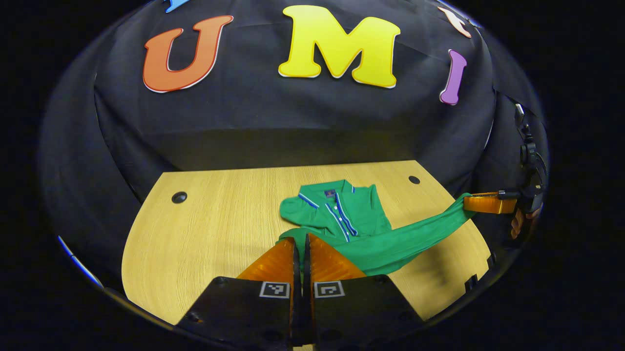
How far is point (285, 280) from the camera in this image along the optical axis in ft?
0.25

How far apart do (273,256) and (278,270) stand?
18mm

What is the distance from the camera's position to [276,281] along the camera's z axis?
0.247ft

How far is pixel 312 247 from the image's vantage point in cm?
12.2

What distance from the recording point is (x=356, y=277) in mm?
77

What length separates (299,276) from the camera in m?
0.08

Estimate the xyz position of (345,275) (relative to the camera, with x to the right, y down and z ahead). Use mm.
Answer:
(22, 71, 81)

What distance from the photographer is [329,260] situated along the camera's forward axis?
0.330 ft

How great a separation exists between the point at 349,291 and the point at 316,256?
5.1 cm

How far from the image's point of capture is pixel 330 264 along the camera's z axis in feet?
0.31

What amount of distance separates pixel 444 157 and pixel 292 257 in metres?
0.72

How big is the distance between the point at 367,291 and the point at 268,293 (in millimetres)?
53

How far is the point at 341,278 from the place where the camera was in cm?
7.8

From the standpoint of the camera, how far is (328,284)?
6.6cm

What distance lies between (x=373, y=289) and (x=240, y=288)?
7.3cm

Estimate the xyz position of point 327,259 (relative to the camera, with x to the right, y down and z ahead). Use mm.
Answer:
(13, 70, 103)

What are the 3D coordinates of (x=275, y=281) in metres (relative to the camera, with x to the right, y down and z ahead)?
(-0.022, 0.073, 0.076)
